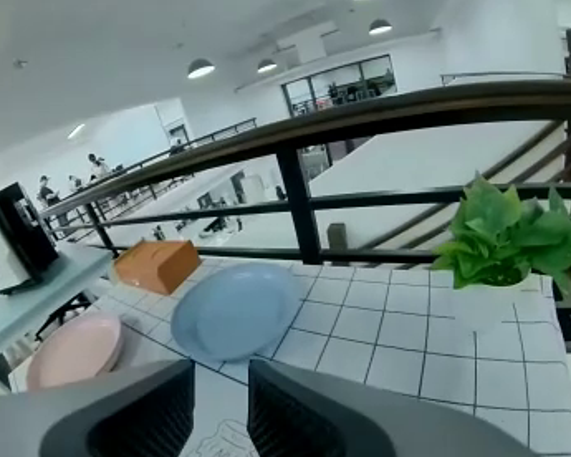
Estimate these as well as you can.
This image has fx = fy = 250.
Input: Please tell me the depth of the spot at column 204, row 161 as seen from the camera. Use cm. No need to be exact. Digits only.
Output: 74
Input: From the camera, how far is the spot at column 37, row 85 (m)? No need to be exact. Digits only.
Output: 2.20
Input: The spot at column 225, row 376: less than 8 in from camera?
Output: no
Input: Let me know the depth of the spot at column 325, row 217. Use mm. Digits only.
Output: 2444
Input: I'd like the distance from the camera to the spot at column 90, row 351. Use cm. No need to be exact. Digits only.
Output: 40
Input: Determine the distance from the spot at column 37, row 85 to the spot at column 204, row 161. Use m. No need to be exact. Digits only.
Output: 4.03
